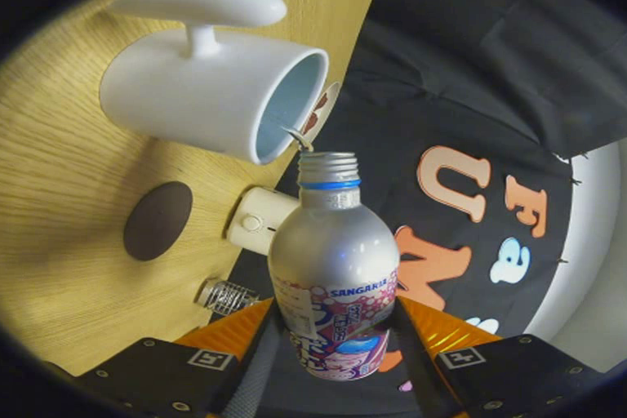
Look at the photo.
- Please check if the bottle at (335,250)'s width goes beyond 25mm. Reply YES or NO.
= YES.
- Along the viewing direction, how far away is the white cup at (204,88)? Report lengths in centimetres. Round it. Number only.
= 8
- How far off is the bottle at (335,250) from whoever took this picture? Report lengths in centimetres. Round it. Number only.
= 10
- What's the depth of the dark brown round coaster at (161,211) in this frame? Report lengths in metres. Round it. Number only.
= 0.20
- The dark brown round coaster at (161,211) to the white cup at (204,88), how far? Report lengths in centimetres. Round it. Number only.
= 17
